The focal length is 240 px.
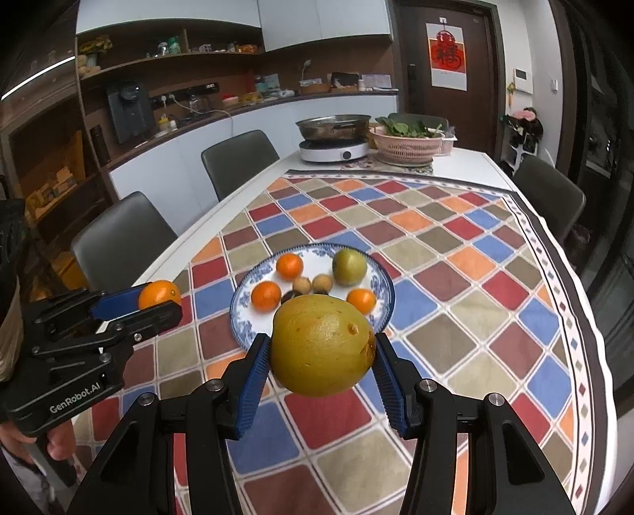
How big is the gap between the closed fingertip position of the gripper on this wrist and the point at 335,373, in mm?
32

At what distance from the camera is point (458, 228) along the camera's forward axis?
16.29 inches

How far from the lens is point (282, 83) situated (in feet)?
5.759

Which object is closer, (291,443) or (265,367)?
(265,367)

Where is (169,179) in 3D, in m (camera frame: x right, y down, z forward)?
(-0.696, -0.431, 0.908)

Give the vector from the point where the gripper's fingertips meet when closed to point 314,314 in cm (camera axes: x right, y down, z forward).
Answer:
(-0.4, -1.8, -2.4)

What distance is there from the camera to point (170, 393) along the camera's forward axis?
0.235 metres

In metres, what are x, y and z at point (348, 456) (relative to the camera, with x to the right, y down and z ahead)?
(0.026, 0.168, 0.177)

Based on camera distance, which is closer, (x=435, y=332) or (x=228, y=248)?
(x=435, y=332)

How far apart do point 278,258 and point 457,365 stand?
0.298 meters

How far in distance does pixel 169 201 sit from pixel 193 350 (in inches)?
37.26

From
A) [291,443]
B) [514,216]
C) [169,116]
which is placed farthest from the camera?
[169,116]

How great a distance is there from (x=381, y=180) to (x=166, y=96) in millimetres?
1488

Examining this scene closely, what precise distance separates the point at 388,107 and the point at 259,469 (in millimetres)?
2028

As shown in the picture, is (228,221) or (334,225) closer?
(334,225)

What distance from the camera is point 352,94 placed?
1.496 metres

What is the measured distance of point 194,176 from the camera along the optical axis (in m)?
1.042

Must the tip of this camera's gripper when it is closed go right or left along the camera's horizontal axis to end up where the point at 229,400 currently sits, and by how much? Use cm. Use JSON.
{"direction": "left", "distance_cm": 3.3}

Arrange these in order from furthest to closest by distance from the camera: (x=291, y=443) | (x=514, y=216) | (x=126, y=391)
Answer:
(x=514, y=216), (x=126, y=391), (x=291, y=443)

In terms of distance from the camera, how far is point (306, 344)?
9.9cm

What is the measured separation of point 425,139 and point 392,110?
4.188 ft

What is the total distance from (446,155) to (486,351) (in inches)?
33.72

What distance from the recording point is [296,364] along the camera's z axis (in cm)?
9.9

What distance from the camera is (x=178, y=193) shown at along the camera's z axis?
978mm

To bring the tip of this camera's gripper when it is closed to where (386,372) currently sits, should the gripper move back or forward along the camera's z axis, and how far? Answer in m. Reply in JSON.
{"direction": "back", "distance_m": 0.040}

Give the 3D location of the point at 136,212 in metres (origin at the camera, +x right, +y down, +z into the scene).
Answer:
(-0.670, -0.219, 0.686)

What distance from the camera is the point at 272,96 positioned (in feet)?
5.679
